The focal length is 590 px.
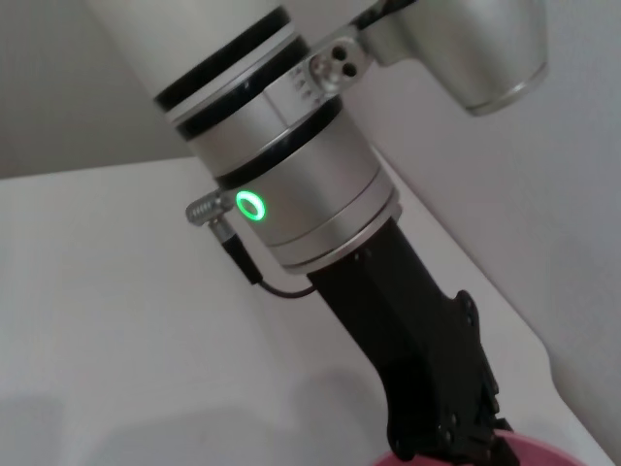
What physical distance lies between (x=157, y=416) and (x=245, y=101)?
0.955ft

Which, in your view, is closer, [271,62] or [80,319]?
[271,62]

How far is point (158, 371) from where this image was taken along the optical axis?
1.493 ft

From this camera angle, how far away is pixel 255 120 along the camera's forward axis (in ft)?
0.733

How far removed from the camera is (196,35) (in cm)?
21.3

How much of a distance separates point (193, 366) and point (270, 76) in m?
0.300

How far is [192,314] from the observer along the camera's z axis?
49.8 cm

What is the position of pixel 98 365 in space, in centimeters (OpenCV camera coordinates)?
(-16.8, 10.1, 45.5)

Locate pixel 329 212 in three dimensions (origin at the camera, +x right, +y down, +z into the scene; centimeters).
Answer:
(0.5, -0.9, 24.2)

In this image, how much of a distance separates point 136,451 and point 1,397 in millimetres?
112

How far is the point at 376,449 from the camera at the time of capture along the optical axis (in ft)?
1.398

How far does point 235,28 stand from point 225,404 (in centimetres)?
30.2

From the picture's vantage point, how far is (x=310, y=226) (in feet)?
0.798

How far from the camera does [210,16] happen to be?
8.41 inches

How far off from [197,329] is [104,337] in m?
0.073

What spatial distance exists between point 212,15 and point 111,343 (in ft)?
1.086

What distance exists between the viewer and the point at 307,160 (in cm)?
23.4

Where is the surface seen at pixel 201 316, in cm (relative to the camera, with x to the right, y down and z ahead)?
(-9.8, 7.0, 49.7)

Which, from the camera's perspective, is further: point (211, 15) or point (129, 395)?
point (129, 395)

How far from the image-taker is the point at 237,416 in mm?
432
